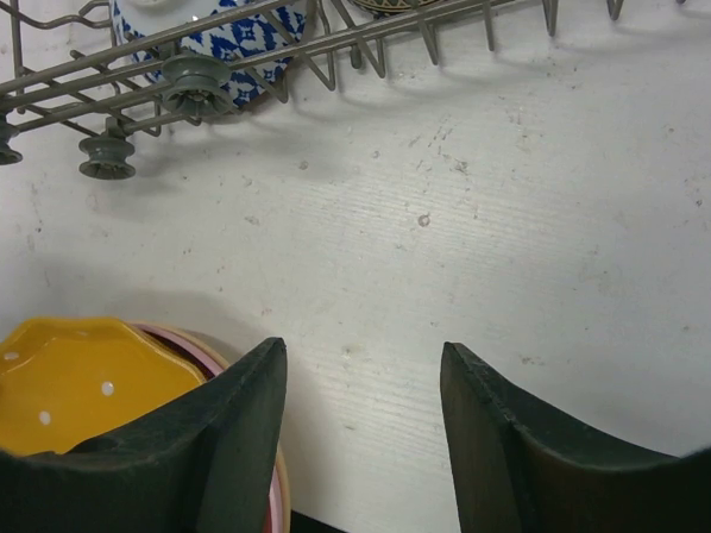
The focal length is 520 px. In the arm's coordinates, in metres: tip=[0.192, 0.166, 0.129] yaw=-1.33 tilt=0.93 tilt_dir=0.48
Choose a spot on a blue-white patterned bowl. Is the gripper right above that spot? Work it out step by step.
Blue-white patterned bowl: at (244, 38)
Going straight down, the gripper lands at: (439, 325)
Offset right in the image ≈ -0.094 m
Offset up in the image ≈ 0.148 m
Image right, in the arm's axes = (cos(yaw), sin(yaw)) = (cos(-1.33), sin(-1.33)) = (0.238, -0.971)
Image up, in the arm's axes = (-sin(yaw), cos(yaw)) = (0.971, 0.238)
Move = offset right × image right + offset up × image up = -0.094 × (0.238, -0.971) + 0.148 × (0.971, 0.238) = (0.121, 0.126) m
Goal = tip + move = (0.192, 0.166) + (0.121, 0.126) = (0.313, 0.292) m
Length of the move = √(0.121² + 0.126²) = 0.175 m
Lined up (within 0.02 m)? 0.175 ≥ 0.02, so no
